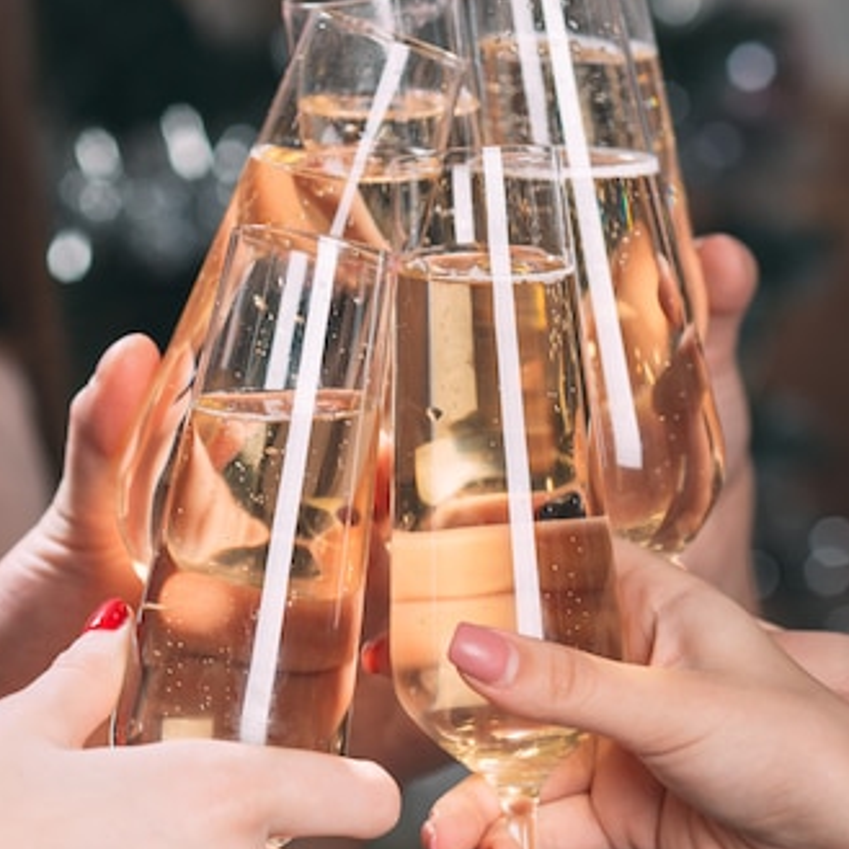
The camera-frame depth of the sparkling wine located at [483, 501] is 27.9 inches.
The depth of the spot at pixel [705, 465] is 31.0 inches.
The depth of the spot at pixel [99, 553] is 33.4 inches.
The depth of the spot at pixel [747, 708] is 28.4 inches.
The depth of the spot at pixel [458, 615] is 28.0 inches.
